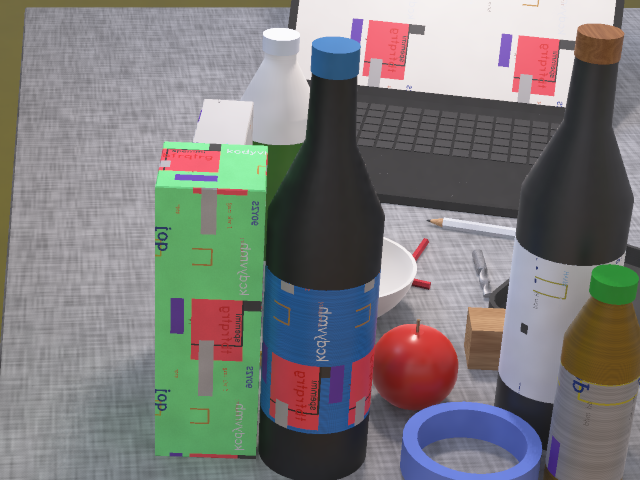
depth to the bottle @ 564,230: 0.992m.
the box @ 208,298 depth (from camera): 0.983m.
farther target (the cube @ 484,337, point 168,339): The cube @ 484,337.
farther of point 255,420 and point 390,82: Point 390,82.
